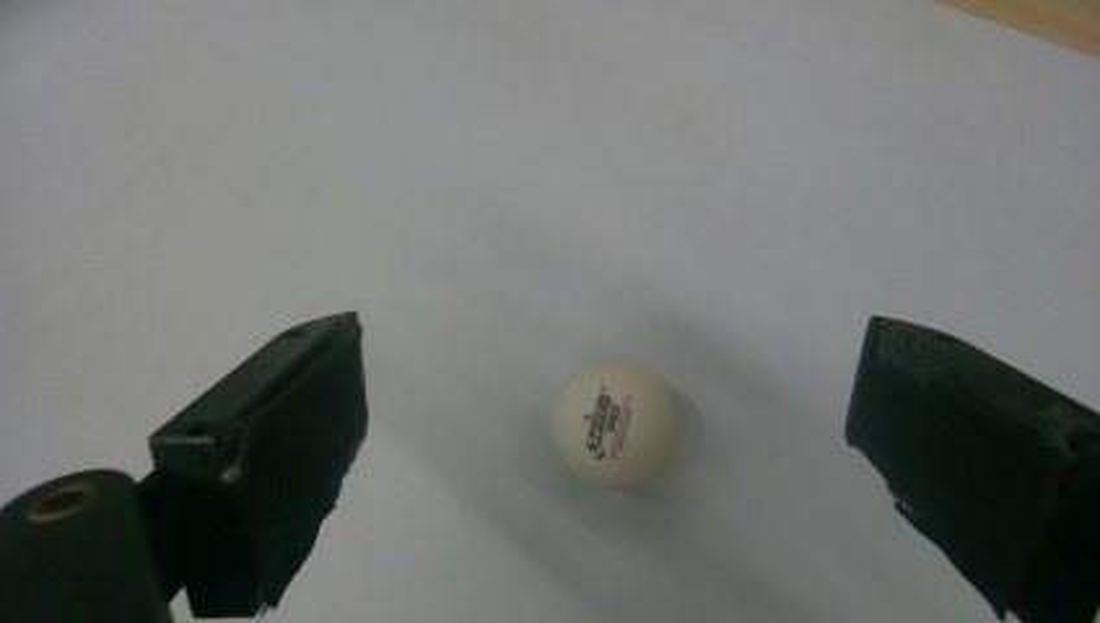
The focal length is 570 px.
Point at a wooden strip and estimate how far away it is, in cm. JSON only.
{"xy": [1064, 29], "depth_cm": 30.0}
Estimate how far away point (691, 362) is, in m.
0.213
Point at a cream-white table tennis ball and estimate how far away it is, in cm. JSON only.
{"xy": [616, 421], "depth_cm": 16.4}
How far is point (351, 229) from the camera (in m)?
0.244
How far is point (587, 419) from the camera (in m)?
0.166
